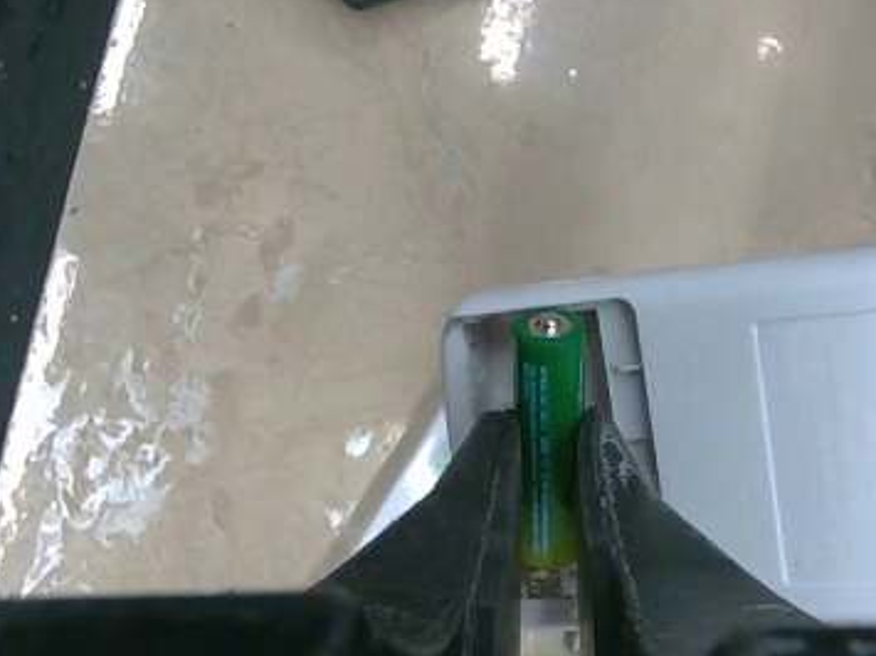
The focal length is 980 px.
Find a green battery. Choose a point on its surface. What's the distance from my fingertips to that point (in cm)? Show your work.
Where the fingertips would meet: pixel (550, 435), depth ≈ 14.9 cm
Green battery: pixel (549, 366), depth ≈ 13.4 cm
Forward = object depth − fingertip depth = 13.4 − 14.9 = -1.5 cm
Right of the fingertips ≈ 0.0 cm
Down from the fingertips ≈ -1.1 cm
Distance = √(forward² + right² + down²) = √((-1.5)² + 0.0² + (-1.1)²) = 1.9 cm
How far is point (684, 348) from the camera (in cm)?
13.5
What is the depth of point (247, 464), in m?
0.32
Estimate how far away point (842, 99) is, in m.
0.39
